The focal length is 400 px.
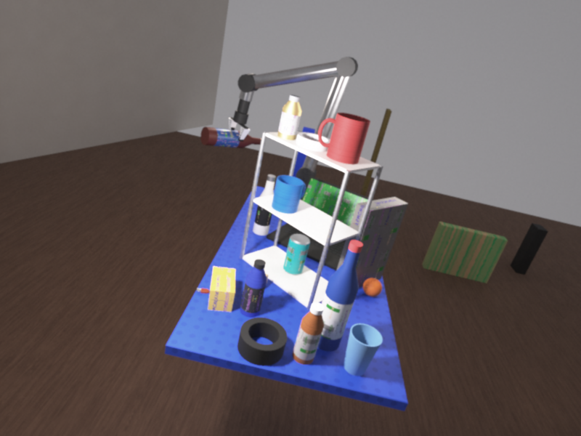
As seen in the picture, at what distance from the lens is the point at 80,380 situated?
185.4 cm

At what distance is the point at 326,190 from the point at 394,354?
75.5 cm

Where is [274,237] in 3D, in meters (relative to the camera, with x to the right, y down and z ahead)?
(-0.058, 0.075, 1.505)

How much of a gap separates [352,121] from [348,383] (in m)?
0.636

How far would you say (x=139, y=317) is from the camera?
2293 mm

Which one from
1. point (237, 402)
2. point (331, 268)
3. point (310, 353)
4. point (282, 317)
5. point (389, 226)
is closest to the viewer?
point (310, 353)

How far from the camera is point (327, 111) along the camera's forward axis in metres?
1.608

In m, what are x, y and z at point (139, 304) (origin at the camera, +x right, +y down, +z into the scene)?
(-0.899, 0.513, 2.397)

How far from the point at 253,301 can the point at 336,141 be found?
47.5 centimetres

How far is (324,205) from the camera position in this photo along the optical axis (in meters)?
1.640

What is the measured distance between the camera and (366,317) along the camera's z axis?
3.930 ft

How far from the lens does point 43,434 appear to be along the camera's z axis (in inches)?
62.97

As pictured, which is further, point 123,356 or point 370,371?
point 123,356

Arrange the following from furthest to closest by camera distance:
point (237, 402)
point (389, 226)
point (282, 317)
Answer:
point (237, 402), point (389, 226), point (282, 317)

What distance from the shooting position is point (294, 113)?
1.124 meters

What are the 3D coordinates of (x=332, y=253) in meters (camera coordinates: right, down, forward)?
(0.155, 0.131, 1.493)

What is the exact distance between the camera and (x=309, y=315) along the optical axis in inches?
36.86

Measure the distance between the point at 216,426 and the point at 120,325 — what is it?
812mm

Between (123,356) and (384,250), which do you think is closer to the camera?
(384,250)

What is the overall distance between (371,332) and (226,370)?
1.317 meters

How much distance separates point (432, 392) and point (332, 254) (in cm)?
130.6

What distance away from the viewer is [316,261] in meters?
1.434

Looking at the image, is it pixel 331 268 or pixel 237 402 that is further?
pixel 237 402
